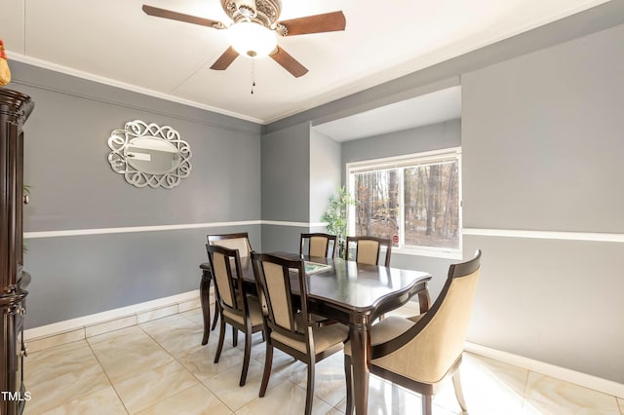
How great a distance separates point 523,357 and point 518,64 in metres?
2.36

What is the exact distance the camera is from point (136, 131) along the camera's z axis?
329 cm

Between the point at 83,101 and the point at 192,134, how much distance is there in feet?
3.87

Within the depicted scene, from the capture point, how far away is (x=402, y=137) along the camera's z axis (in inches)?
146

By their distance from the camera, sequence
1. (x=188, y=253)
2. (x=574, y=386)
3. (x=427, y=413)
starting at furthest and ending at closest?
(x=188, y=253) → (x=574, y=386) → (x=427, y=413)

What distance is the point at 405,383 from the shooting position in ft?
4.77

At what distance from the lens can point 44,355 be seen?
99.3 inches

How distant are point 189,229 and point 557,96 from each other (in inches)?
160

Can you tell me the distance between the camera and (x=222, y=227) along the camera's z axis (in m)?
4.10

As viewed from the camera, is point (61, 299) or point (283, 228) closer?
point (61, 299)

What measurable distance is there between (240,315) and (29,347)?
7.06ft

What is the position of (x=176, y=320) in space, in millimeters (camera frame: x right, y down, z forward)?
(-1622, 1364, 3285)

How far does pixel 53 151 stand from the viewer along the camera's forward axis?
109 inches

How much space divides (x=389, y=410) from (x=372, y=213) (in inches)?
105

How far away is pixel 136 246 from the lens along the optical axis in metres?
3.29

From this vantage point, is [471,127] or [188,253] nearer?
[471,127]

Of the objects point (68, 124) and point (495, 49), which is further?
point (68, 124)

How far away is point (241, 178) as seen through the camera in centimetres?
435

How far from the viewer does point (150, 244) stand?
11.2 feet

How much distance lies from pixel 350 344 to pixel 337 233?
2.42m

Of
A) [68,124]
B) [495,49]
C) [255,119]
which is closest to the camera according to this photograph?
[495,49]

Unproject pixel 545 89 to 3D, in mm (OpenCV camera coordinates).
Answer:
(1796, -911, 2104)

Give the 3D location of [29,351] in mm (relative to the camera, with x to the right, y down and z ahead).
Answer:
(-2649, 1349, 2566)
